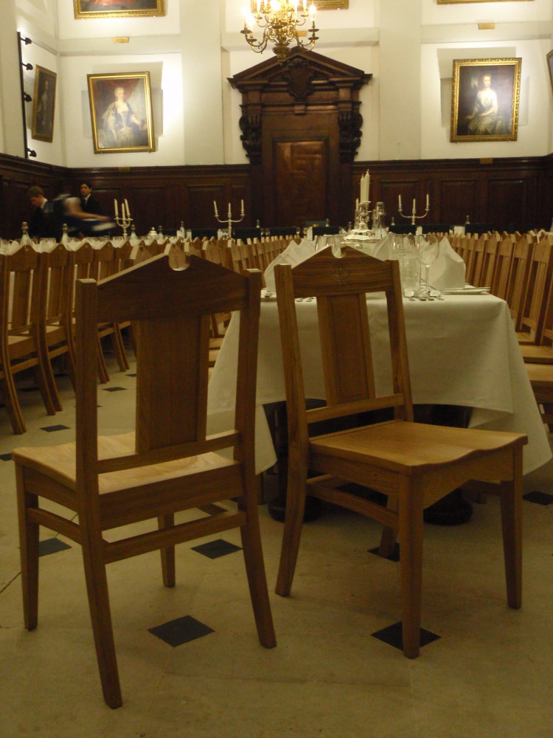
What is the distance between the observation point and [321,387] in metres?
2.79

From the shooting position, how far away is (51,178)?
12.4 meters

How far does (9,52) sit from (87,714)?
1125 centimetres

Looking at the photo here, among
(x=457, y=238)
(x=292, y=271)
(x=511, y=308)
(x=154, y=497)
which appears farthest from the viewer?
(x=457, y=238)

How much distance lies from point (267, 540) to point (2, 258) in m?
2.06

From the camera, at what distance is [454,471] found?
1.95 meters

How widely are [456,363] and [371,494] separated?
23.9 inches

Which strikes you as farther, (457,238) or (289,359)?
(457,238)

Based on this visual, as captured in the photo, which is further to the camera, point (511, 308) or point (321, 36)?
point (321, 36)

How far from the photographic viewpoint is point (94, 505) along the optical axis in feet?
5.48

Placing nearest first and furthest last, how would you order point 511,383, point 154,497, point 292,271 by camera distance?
point 154,497 < point 292,271 < point 511,383

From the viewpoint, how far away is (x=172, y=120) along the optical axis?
13.0 meters

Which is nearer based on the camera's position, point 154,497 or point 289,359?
point 154,497

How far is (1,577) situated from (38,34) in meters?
11.6

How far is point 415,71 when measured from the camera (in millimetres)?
12641

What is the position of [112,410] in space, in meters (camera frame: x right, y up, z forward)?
(-0.96, -0.24, 4.59)

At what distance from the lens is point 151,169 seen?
13.1 m

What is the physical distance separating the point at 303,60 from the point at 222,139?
1810 millimetres

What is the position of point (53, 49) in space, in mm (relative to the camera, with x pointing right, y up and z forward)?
(-3606, 5168, 12625)

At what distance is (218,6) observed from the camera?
12.7m

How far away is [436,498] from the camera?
192 cm

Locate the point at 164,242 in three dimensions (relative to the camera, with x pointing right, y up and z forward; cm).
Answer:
(-112, 127, 782)

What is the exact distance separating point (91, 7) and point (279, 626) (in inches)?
509
